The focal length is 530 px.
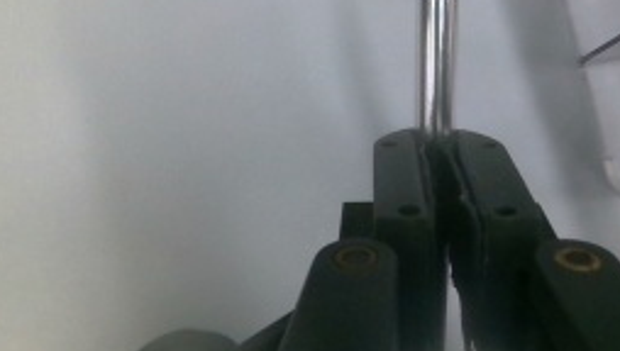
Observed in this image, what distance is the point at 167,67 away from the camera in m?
0.162

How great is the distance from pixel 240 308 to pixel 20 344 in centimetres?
6.2

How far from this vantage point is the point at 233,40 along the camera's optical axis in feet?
0.526

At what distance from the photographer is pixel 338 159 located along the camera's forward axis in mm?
156

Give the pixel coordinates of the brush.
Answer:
[435,35]

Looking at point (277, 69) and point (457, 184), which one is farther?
point (277, 69)

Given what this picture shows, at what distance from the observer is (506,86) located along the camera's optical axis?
151 millimetres

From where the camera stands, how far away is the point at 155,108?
0.162 metres

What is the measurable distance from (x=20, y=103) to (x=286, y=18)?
0.081m

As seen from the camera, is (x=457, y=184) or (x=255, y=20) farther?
(x=255, y=20)

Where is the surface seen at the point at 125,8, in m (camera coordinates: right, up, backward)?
(-0.054, 0.050, -0.164)

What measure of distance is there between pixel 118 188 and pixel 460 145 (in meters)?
0.108

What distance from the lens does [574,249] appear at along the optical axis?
67 mm

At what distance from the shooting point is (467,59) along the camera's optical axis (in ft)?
0.500

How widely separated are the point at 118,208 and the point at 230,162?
0.035 m

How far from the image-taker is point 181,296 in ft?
0.524

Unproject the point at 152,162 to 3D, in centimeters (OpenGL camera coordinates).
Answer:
(-4.5, 0.4, -16.2)
